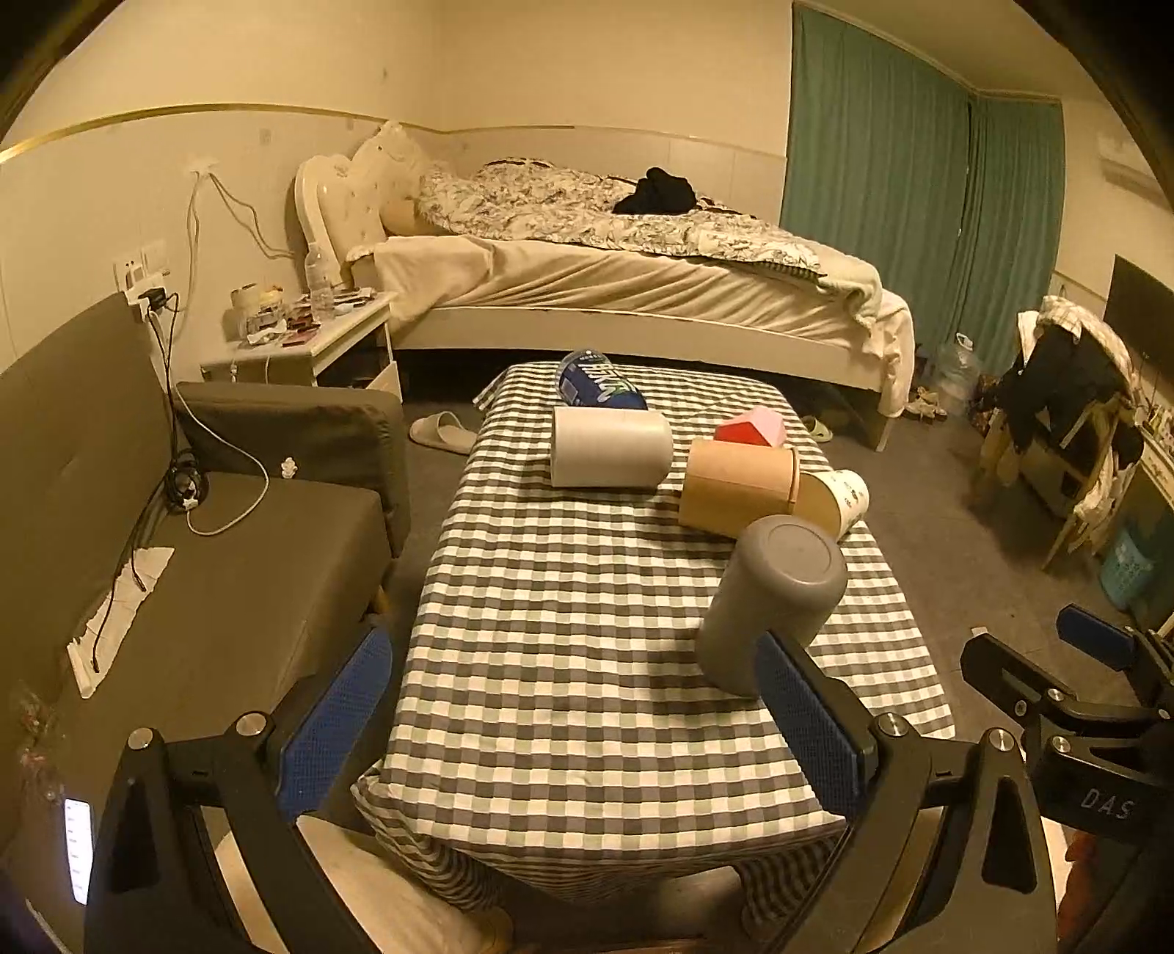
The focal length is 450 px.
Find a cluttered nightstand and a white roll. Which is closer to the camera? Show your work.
Cluttered nightstand: at (291, 359), depth ≈ 82.3 cm
White roll: at (596, 445), depth ≈ 36.9 cm
Compare the depths: 36.9 < 82.3
Answer: white roll
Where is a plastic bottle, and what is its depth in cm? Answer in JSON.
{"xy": [315, 263], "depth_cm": 86.3}
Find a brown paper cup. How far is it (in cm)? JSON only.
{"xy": [735, 485], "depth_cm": 32.1}
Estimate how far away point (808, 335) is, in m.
1.258
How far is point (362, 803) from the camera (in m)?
0.207
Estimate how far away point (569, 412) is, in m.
0.377
